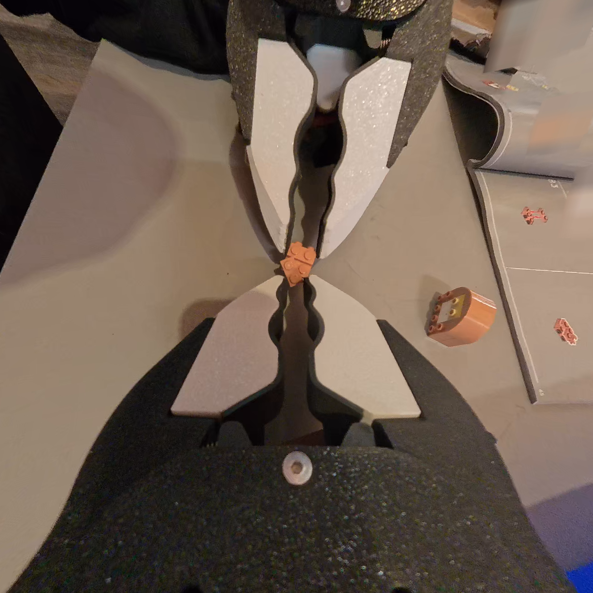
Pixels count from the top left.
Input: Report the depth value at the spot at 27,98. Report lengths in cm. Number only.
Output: 17.5
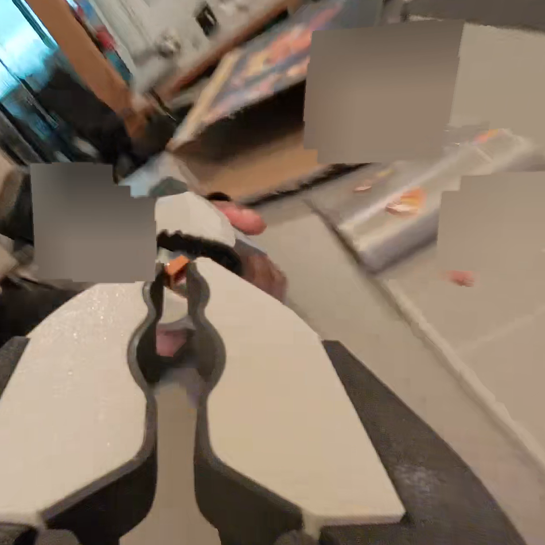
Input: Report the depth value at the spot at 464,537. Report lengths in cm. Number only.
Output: 6.6
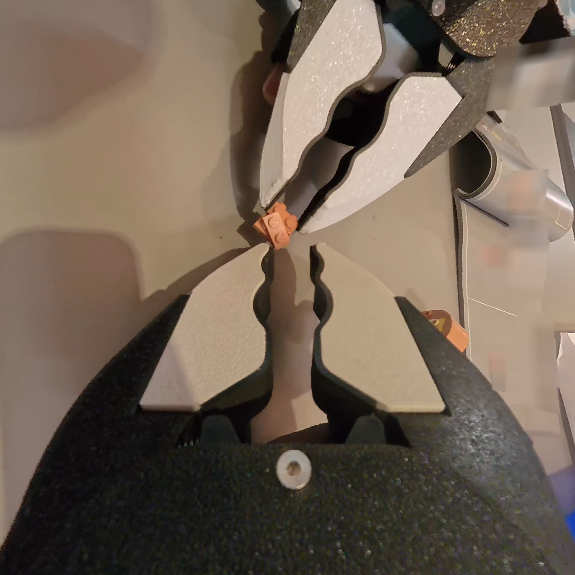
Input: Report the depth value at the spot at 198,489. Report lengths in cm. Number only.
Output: 5.0
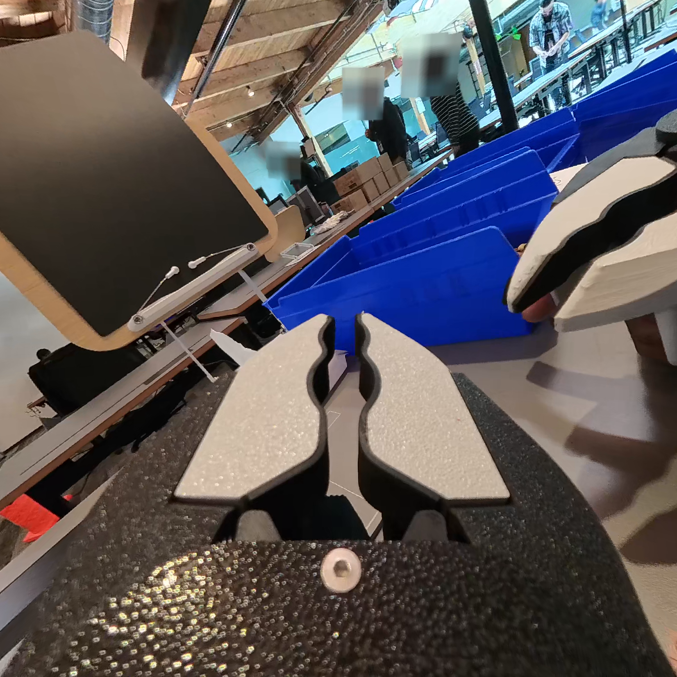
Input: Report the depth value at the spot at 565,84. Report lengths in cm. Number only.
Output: 410.1
